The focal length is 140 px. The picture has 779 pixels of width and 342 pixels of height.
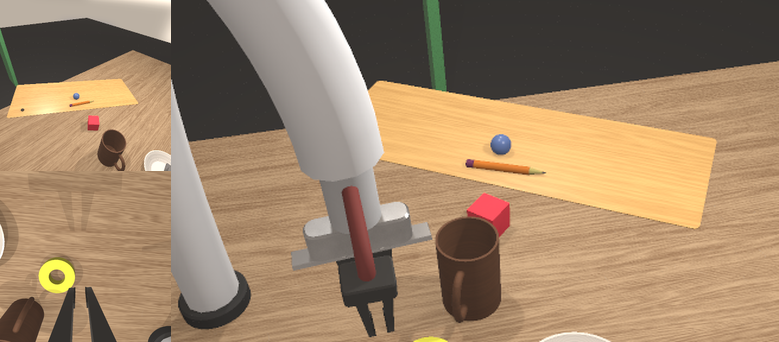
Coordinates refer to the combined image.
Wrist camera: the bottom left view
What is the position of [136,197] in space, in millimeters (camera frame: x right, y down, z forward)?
(95, -110, 268)

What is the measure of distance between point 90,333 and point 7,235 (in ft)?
0.94

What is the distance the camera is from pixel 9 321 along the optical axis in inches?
9.43

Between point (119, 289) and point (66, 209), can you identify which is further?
point (119, 289)

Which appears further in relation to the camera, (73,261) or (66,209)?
(73,261)

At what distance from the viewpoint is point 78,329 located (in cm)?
33.7

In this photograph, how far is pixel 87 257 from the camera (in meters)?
0.29

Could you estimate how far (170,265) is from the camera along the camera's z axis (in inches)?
12.08

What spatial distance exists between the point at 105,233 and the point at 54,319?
0.23m

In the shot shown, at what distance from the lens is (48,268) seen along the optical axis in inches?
10.79

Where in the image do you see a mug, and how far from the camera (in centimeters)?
(14,334), 21.7 centimeters

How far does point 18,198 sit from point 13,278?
0.517ft

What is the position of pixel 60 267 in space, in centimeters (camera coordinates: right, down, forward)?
(-4.8, 2.1, 27.5)

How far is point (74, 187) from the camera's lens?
0.846ft

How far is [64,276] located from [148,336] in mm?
262

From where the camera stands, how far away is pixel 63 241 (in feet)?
0.92

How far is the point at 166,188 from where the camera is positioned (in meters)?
0.27
